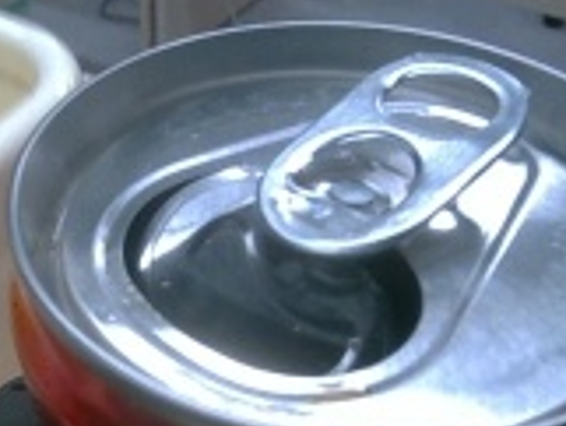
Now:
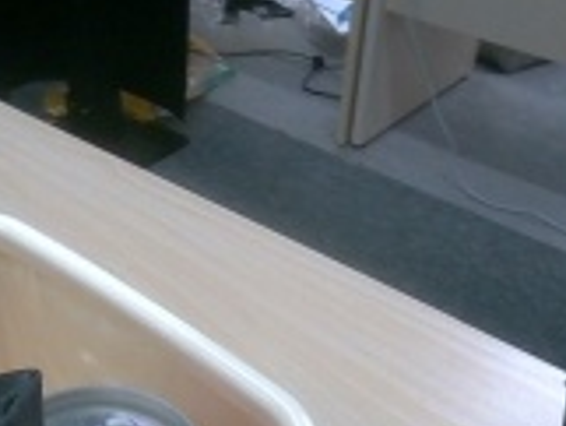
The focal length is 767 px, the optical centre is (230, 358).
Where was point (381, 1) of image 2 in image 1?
out of view
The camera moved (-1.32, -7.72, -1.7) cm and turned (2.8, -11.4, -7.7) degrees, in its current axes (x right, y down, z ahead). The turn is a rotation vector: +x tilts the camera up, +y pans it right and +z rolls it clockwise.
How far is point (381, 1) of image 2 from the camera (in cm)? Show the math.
Same point in image 1: out of view, so can't triangulate
Depth ≈ 158.5 cm
